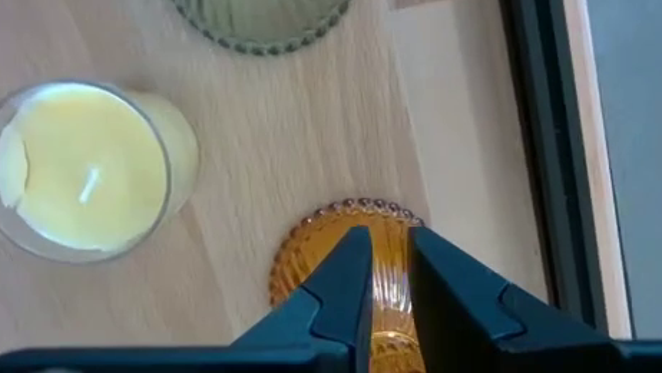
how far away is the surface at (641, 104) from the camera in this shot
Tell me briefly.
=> Approximately 1078 mm.
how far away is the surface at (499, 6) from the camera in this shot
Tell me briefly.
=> Approximately 207 mm.
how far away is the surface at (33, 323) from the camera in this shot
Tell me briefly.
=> Approximately 180 mm.
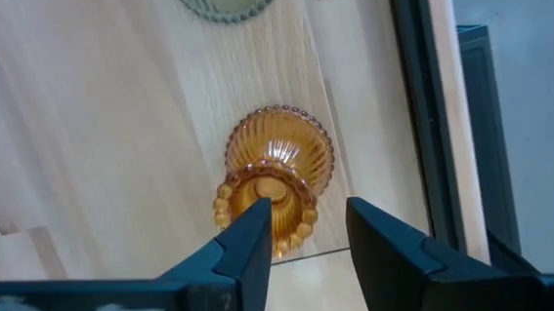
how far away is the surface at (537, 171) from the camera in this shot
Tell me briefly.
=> Approximately 1047 mm.
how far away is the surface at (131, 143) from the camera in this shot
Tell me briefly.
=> Approximately 210 mm.
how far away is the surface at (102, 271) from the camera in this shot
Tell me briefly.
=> Approximately 230 mm.
